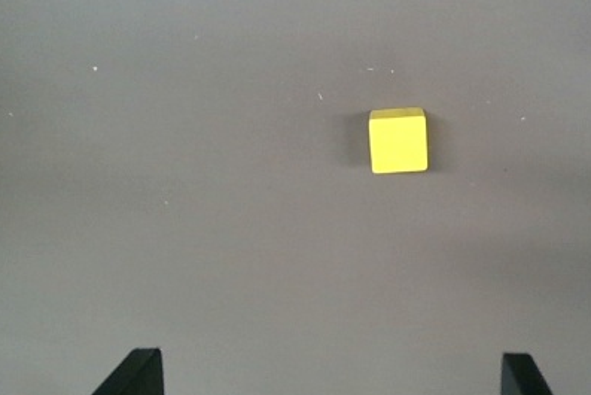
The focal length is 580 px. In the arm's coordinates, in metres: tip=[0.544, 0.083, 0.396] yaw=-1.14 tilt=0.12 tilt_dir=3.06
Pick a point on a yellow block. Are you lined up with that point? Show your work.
Yellow block: at (396, 131)
Spot straight below the gripper: (382, 139)
Offset right in the picture ≈ 0.012 m
Offset up in the picture ≈ 0.007 m
Picture right, in the arm's axes = (cos(yaw), sin(yaw)) = (cos(-1.14), sin(-1.14)) = (0.418, -0.909)
Picture up, in the arm's axes = (-sin(yaw), cos(yaw)) = (0.909, 0.418)
Move = offset right × picture right + offset up × picture up = 0.012 × (0.418, -0.909) + 0.007 × (0.909, 0.418) = (0.011, -0.008) m
New position = tip + move = (0.544, 0.083) + (0.011, -0.008) = (0.555, 0.075) m
Distance to move = √(0.011² + (-0.008)²) = 0.014 m
Lined up (within 0.02 m)? 0.014 < 0.02, so yes
